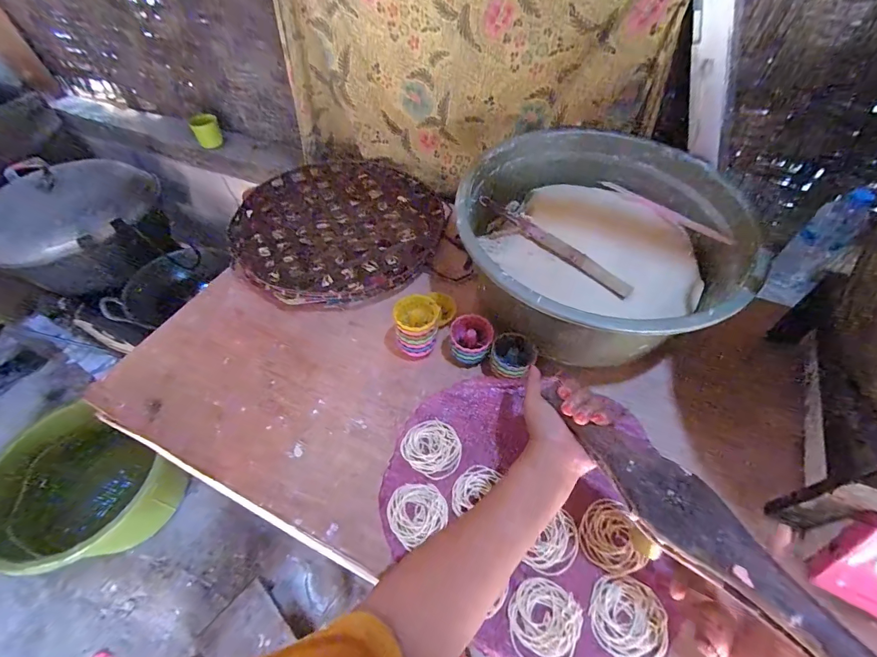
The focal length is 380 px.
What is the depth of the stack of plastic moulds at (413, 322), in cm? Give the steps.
Opposite edges: (415, 293), (415, 359)
True size ≈ 9.7 cm
Size in pixels = 359 − 293 = 66 px
Distance from the camera = focal length × true size ÷ size in pixels = 380 × 9.7 ÷ 66 = 55.8 cm
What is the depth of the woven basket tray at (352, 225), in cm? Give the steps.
Opposite edges: (227, 233), (444, 233)
True size ≈ 41.7 cm
Size in pixels = 444 − 227 = 217 px
Distance from the camera = focal length × true size ÷ size in pixels = 380 × 41.7 ÷ 217 = 73.0 cm
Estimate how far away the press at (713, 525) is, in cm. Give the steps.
Opposite edges: (564, 417), (876, 656)
True size ≈ 34.9 cm
Size in pixels = √((876 − 564)² + (656 − 417)²) = 393 px
Distance from the camera = focal length × true size ÷ size in pixels = 380 × 34.9 ÷ 393 = 33.7 cm
